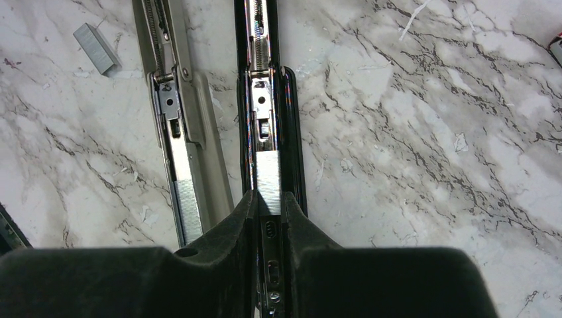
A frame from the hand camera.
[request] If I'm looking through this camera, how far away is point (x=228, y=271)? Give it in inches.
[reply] 2.4 inches.
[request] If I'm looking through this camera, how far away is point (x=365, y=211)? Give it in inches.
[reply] 7.1 inches.
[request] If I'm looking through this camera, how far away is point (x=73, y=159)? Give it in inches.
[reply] 8.1 inches.
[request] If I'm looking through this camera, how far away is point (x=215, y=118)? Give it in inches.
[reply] 7.5 inches.
